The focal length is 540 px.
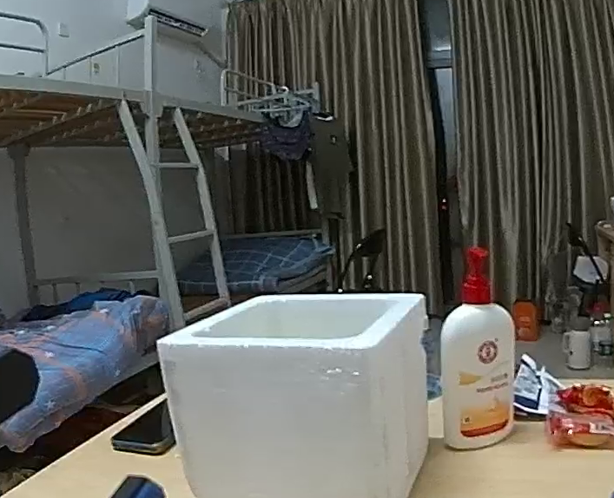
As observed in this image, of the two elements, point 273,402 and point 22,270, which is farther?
point 22,270

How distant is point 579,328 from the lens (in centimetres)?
269.9

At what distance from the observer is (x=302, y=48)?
13.152 ft

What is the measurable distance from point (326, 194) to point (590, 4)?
7.800ft

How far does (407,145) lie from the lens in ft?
12.347

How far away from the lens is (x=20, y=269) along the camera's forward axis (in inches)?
98.16

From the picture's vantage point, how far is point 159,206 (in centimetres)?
197.4

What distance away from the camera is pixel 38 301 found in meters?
2.562

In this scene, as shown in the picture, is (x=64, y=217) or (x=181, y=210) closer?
(x=64, y=217)

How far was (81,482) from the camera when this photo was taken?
47.9 centimetres

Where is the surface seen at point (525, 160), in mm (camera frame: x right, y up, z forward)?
(1467, 639, 3405)

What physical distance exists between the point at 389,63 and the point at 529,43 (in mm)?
1024

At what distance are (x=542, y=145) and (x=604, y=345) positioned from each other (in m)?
1.511

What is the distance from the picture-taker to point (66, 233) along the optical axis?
110.33 inches

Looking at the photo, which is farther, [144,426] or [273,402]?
[144,426]

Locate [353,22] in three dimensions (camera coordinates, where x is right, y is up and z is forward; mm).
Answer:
(304, 1743, 3826)

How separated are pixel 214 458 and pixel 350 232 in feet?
11.926

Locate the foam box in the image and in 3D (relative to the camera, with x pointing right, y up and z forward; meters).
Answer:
[300,414], at (-0.006, -0.108, 0.341)
